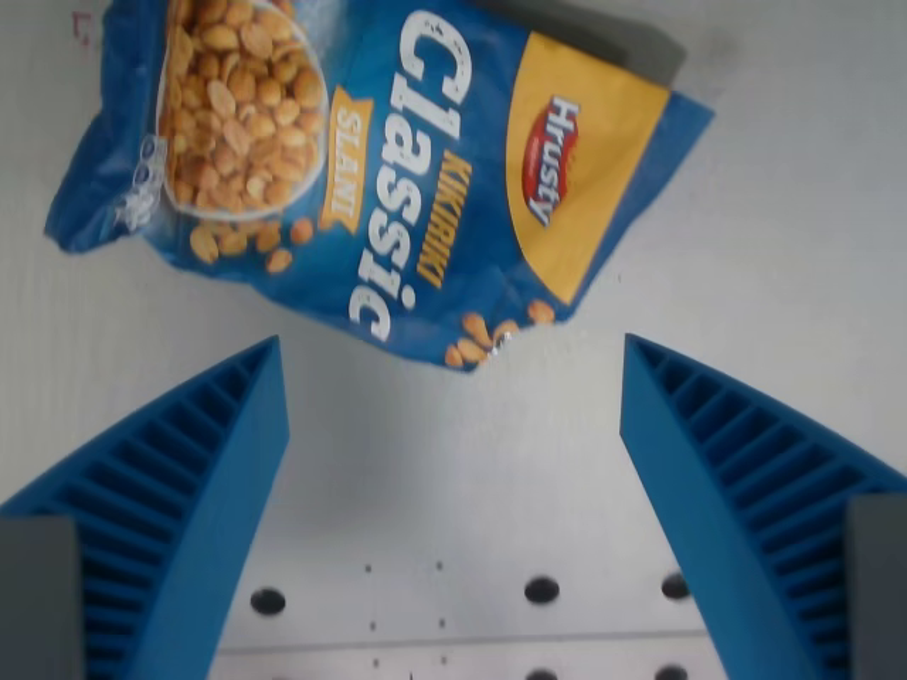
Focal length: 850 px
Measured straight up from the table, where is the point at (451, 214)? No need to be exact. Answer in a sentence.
Its height is 2cm.
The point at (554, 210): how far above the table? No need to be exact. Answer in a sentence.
Its height is 3cm.
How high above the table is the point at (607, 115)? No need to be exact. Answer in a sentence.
It's 3cm up.
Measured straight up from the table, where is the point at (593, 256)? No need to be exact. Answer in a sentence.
It's 4cm up.
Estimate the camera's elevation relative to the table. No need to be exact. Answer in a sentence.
It's 36cm up.
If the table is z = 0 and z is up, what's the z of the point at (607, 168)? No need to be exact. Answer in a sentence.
It's 3cm up.
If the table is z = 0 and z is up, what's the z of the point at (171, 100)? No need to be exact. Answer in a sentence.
It's 2cm up.
